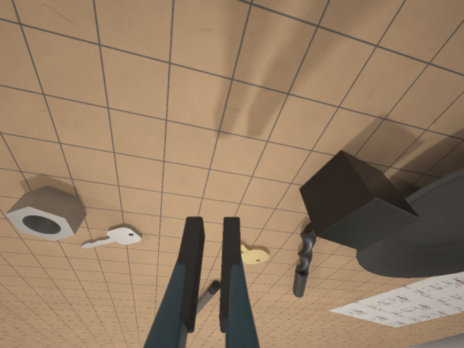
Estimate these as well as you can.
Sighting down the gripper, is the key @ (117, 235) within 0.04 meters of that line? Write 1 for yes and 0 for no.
0

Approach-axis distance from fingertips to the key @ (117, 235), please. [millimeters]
39 millimeters

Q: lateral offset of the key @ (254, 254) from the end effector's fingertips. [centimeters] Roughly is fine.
Right: 3 centimeters

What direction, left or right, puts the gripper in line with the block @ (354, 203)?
Right

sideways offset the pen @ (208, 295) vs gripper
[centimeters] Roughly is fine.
Left: 2 centimeters

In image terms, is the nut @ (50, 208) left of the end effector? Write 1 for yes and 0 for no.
1

